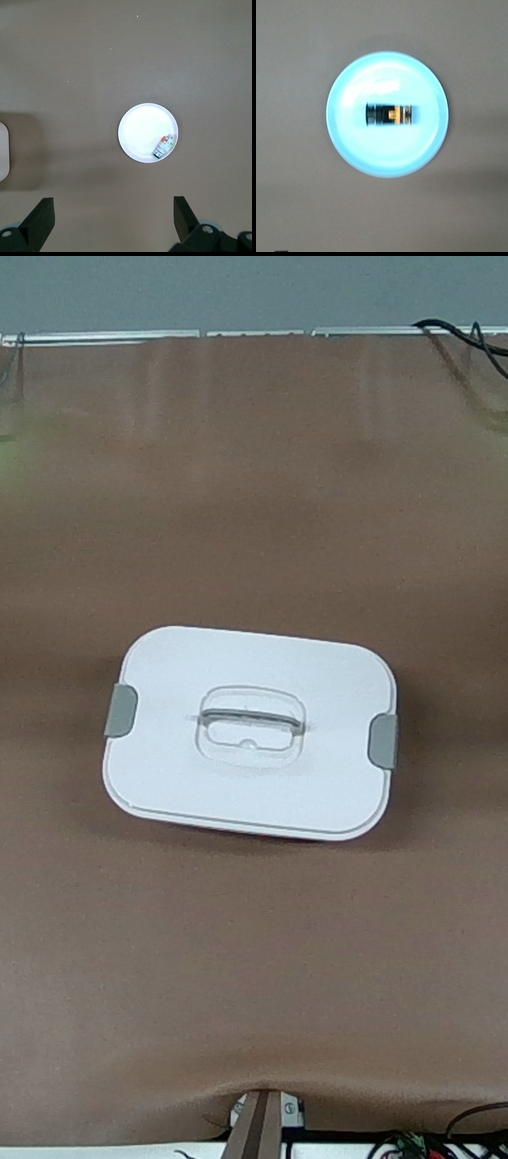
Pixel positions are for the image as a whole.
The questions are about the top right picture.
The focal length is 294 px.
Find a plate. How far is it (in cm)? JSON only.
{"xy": [377, 162], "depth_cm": 46.5}
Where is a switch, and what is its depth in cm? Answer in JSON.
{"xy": [388, 115], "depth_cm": 42.1}
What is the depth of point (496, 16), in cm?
41.4
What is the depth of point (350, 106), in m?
0.451
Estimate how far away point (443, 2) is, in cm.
41.8
